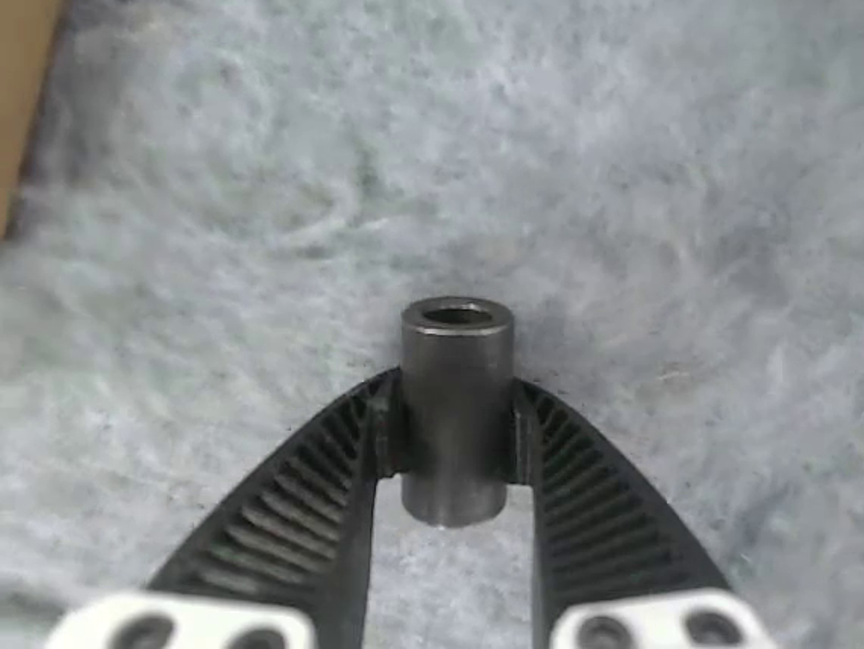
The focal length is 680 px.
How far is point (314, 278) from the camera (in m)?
0.126
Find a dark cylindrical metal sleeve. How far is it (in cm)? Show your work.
Pixel: (457, 338)
Endpoints: (457, 297), (457, 525)
Apparent size = 525 - 297 = 228 px
Actual size ~ 3.9 cm
Depth = focal length * actual size / apparent size = 680 * 3.9 / 228 = 11.6 cm
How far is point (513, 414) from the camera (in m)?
0.120
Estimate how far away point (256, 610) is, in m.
0.073
